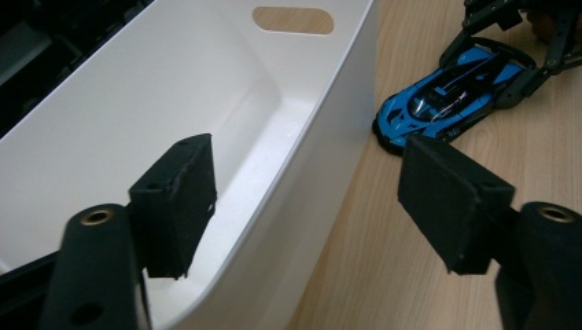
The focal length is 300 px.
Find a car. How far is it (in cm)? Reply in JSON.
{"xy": [441, 106], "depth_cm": 27.2}
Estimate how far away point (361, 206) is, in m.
0.263
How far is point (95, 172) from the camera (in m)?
0.228
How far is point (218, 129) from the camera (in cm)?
33.2
